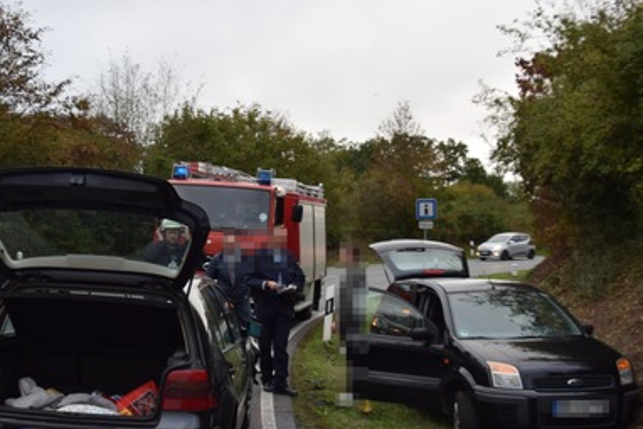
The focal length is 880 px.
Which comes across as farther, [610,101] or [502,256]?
[502,256]

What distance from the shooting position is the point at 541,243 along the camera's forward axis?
23.2 m

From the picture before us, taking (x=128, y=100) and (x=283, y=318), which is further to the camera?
(x=128, y=100)

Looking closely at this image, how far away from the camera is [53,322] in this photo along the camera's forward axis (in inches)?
223

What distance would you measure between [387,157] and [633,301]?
42.7m

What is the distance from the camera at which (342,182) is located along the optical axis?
58.7 meters

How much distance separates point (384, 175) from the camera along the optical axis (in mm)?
53913

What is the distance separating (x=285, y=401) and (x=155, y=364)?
3.54 meters

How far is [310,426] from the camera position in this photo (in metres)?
8.17

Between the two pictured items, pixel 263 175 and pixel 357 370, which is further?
pixel 263 175

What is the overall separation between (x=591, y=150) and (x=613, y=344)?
15.0ft

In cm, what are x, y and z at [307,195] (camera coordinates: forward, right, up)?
(1839, -31, 39)

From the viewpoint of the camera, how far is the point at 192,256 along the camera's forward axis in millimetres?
5232

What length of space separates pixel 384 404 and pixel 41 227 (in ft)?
18.4

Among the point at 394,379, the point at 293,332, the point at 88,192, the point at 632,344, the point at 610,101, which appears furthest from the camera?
the point at 293,332

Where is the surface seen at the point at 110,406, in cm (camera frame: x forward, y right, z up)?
(548, -133, -121)

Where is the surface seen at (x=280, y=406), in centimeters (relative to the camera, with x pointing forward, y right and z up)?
(894, -42, -195)

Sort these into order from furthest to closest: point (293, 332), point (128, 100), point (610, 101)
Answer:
point (128, 100), point (293, 332), point (610, 101)

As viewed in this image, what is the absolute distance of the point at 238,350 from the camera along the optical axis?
22.3ft

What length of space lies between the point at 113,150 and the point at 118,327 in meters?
29.8

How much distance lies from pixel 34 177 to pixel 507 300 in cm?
563

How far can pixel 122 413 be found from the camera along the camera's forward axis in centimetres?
525

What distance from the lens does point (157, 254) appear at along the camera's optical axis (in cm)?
544
